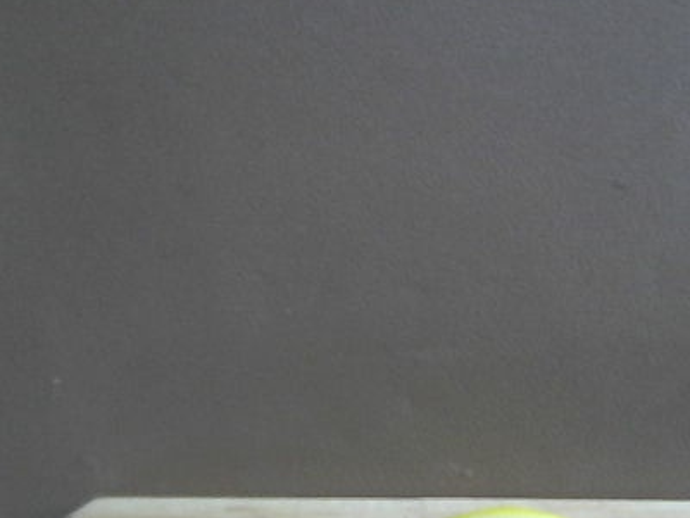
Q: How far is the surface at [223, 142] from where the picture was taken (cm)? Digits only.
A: 16.9
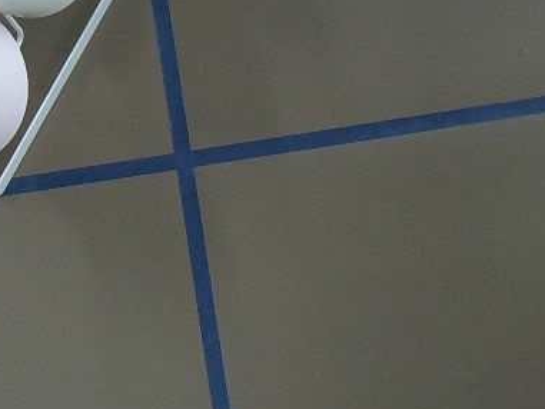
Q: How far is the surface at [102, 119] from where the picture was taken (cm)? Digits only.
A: 38.5
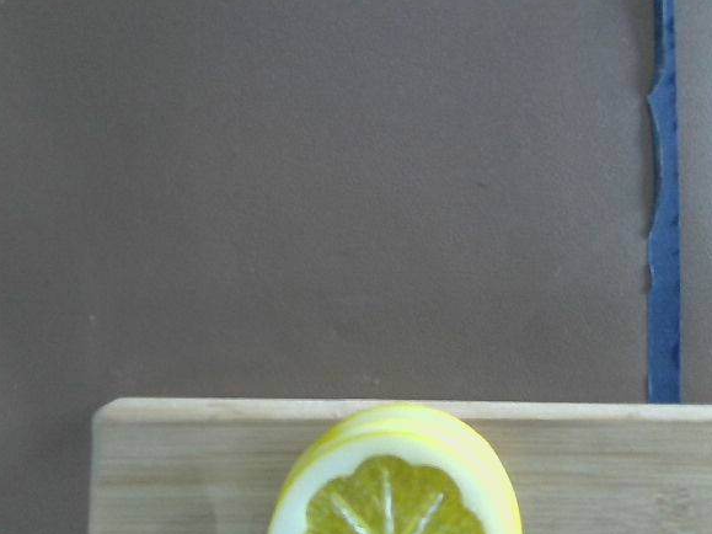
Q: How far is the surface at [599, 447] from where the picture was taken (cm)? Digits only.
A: 15.8
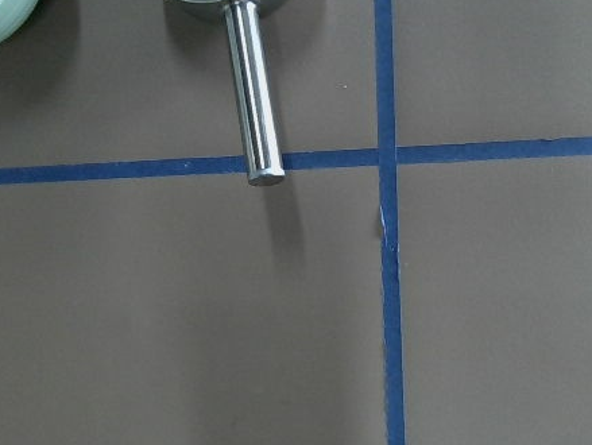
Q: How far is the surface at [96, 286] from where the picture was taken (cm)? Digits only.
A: 38.1
